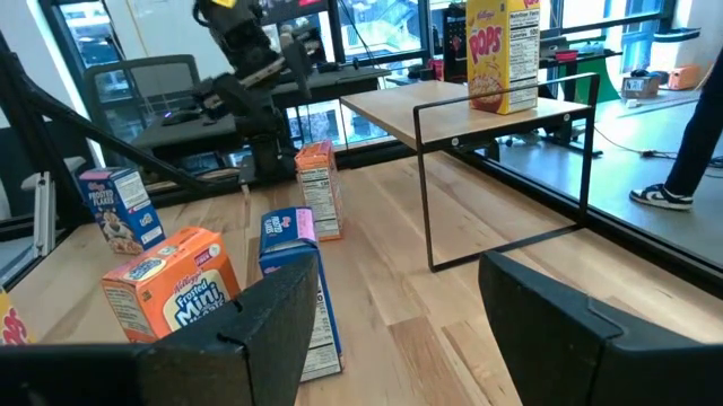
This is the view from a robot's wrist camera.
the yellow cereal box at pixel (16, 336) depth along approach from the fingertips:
126 millimeters.
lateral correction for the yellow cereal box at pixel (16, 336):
Left.
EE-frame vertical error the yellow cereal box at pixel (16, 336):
134 millimeters down.
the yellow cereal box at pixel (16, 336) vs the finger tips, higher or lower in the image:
Lower.
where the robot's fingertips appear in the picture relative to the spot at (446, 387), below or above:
Above.
